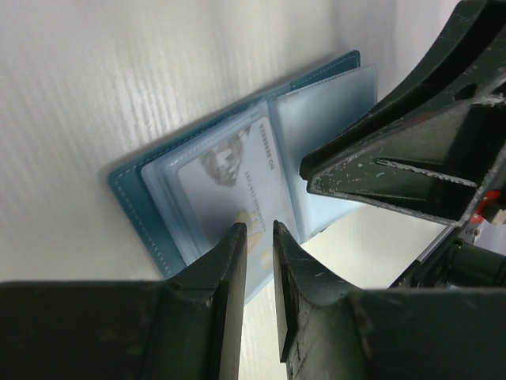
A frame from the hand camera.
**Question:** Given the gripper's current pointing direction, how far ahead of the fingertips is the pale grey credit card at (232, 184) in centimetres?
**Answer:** 1.2 cm

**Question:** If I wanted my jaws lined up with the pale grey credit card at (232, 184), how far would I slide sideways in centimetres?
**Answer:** 1.2 cm to the left

